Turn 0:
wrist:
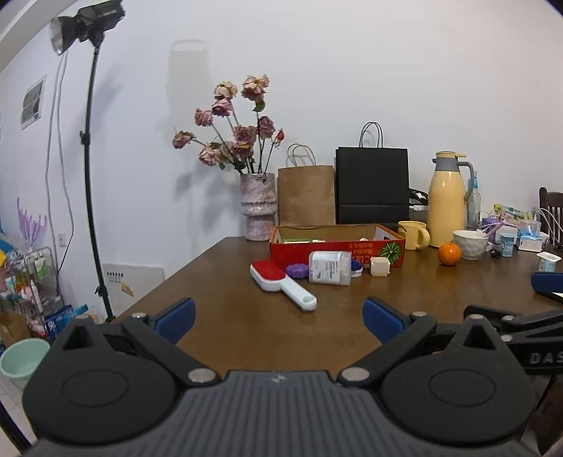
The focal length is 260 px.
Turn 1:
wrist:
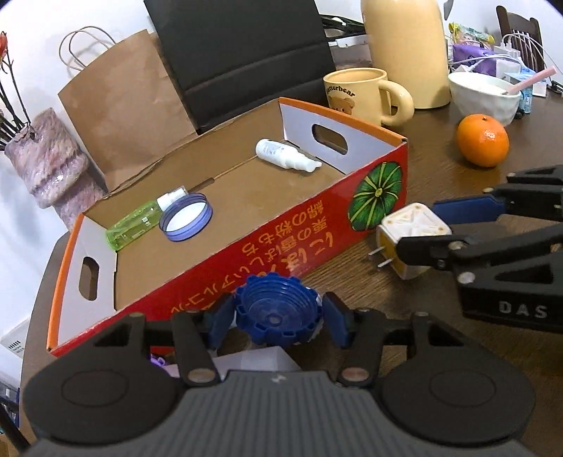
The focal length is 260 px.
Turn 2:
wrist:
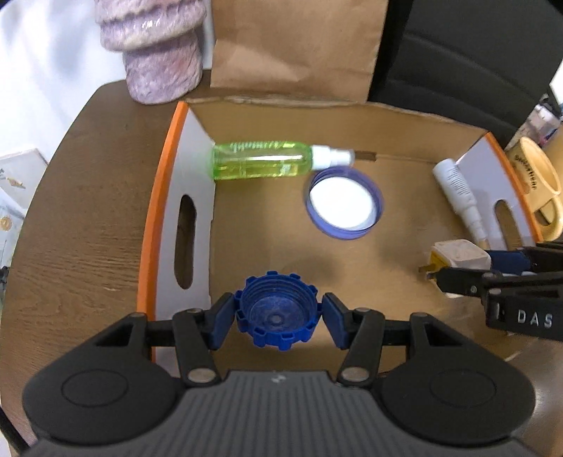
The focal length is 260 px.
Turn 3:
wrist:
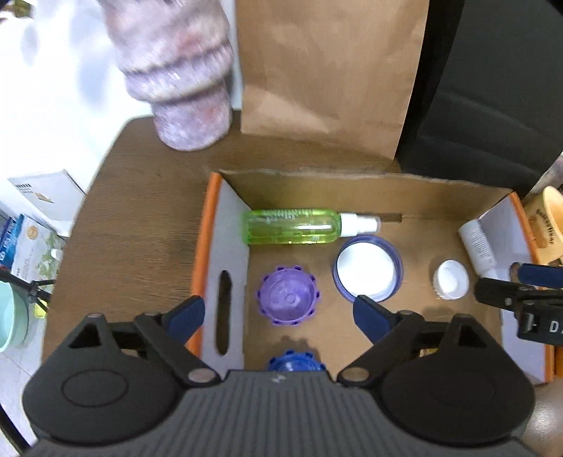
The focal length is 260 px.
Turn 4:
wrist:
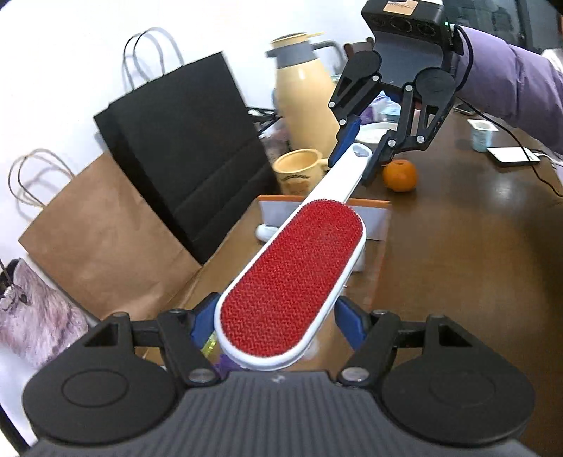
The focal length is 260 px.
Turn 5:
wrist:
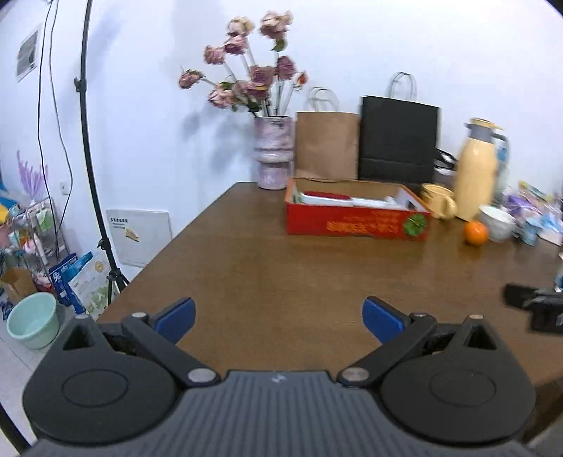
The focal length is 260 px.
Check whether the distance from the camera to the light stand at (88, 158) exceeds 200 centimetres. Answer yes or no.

no

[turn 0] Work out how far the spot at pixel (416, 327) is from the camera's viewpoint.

Maybe 8.3 centimetres.

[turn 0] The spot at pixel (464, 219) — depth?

Estimated at 70.5 centimetres.

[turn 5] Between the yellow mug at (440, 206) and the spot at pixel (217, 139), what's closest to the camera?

It looks like the yellow mug at (440, 206) is nearer.

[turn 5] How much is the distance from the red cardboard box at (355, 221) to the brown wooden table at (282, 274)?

Looks like 20.9 centimetres.

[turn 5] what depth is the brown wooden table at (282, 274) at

43.1 centimetres from the camera.

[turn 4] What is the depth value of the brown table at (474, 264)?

Somewhere near 26.6 centimetres.

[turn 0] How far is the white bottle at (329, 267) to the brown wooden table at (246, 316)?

It's about 19.4 centimetres.

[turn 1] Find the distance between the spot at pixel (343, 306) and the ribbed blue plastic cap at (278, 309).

Just about 4.3 centimetres.

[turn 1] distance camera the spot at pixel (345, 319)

The spot at pixel (345, 319) sits about 10.7 centimetres away.

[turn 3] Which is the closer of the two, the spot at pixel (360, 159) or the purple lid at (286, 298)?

The closer one is the purple lid at (286, 298).

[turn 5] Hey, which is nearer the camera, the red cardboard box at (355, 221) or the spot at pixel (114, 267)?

The red cardboard box at (355, 221) is nearer the lens.

